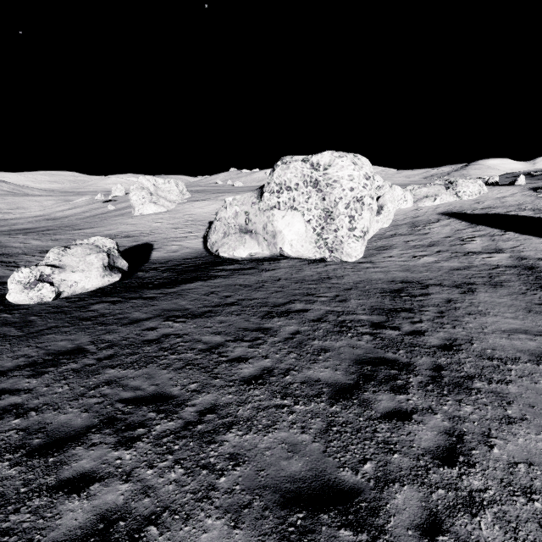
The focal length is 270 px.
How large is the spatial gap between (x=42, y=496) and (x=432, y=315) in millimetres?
11427

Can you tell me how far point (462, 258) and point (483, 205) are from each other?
60.5 feet

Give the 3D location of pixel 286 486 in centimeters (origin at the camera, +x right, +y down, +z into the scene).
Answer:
(24, 333, 419)

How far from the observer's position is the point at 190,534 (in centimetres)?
359

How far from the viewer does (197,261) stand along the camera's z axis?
2459 centimetres

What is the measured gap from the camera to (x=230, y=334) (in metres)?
9.20

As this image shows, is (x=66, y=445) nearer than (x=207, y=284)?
Yes

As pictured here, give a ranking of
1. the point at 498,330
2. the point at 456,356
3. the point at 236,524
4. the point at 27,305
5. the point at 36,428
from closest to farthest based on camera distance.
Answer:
the point at 236,524 → the point at 36,428 → the point at 456,356 → the point at 498,330 → the point at 27,305

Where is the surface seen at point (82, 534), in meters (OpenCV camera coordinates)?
(-2.51, 3.52, 3.62)

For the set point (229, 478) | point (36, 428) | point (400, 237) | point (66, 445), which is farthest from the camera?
point (400, 237)

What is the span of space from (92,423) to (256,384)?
3463mm

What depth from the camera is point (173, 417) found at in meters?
5.61

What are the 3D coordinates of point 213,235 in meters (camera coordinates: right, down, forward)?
(-4.96, -3.05, 23.52)

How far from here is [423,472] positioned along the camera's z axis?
437 centimetres

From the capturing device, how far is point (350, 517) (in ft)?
12.3

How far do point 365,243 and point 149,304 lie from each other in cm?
1415

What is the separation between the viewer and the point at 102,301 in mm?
13195

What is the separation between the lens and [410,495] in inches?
158

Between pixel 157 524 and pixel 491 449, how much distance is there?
554cm

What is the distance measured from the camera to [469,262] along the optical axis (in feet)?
54.7

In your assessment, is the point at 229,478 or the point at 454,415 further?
the point at 454,415

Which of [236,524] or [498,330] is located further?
[498,330]

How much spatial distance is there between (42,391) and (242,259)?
16916 mm
